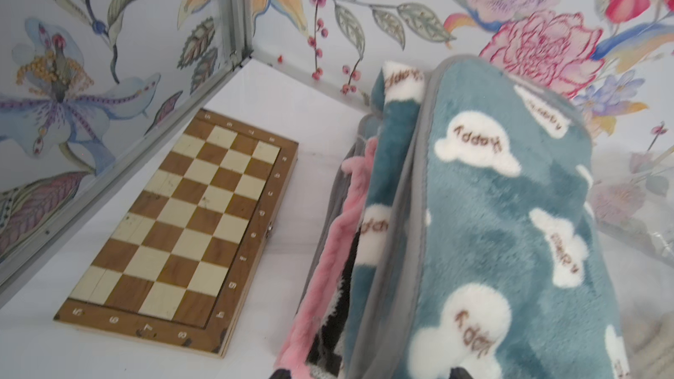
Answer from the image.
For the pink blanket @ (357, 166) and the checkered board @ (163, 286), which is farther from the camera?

The pink blanket.

